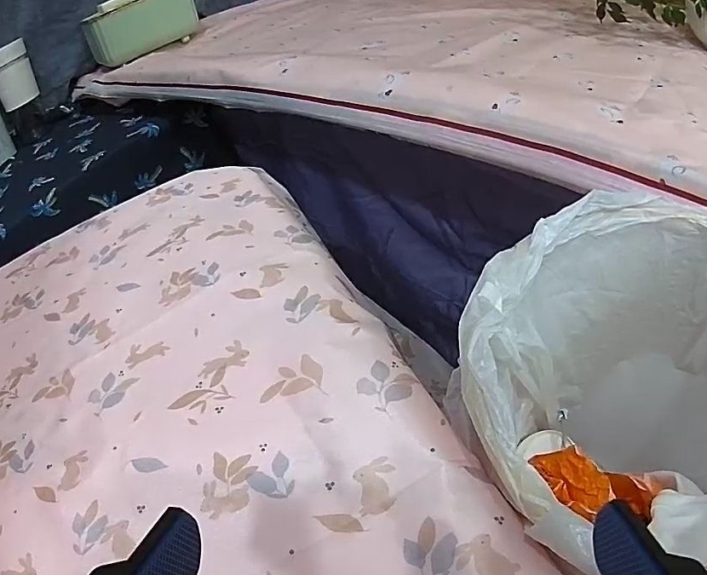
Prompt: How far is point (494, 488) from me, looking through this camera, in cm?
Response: 19.8 cm or so.

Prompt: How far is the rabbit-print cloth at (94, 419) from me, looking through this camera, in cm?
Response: 26.3 cm or so.

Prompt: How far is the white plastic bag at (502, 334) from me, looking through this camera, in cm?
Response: 22.9 cm or so.

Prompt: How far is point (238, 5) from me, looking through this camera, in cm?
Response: 104.4 cm or so.

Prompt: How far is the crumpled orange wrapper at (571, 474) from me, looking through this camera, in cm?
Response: 31.6 cm or so.

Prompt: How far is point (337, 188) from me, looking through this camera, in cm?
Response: 77.3 cm or so.

